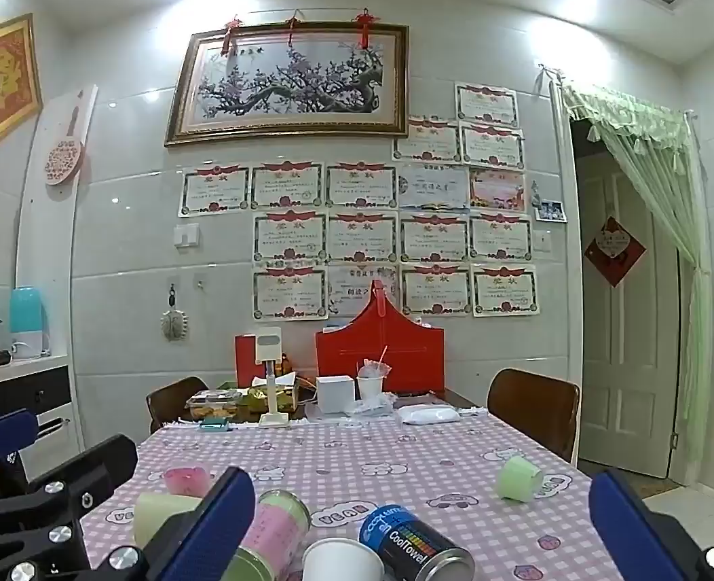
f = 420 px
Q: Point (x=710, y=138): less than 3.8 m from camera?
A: yes
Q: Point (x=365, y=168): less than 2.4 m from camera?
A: yes
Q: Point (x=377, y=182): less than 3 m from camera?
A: yes
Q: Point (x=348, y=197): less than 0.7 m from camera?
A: no
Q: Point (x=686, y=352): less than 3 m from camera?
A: yes
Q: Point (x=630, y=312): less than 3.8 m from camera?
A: yes
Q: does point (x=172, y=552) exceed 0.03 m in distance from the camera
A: yes
